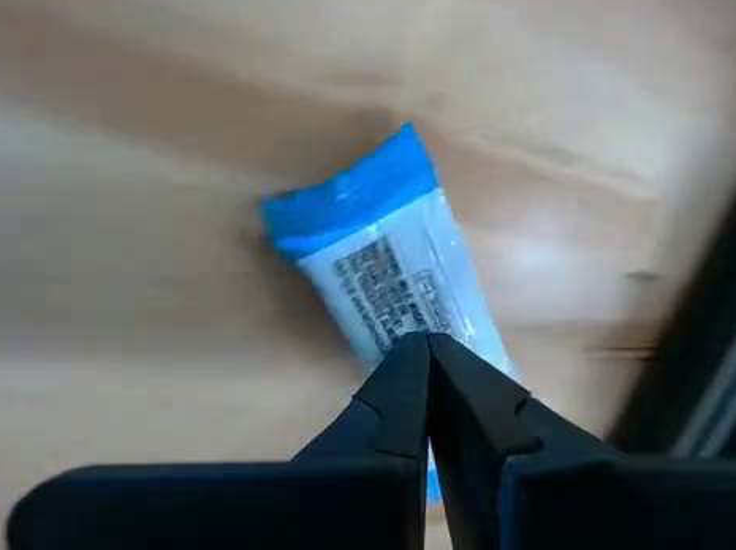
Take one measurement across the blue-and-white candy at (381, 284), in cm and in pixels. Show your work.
Real size ≈ 3.1 cm
Edges: (328, 309), (463, 247)
Size in the image = √((463 − 328)² + (309 − 247)²) = 149 px
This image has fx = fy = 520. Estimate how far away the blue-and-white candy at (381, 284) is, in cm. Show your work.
Distance from the camera = focal length × real size ÷ size in the image = 520 × 3.1 ÷ 149 = 10.8 cm
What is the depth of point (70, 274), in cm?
9.1
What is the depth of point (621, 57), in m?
0.114
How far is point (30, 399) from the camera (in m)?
0.097
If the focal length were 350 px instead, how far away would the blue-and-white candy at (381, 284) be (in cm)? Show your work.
Distance from the camera = focal length × real size ÷ size in the image = 350 × 3.1 ÷ 149 = 7.3 cm
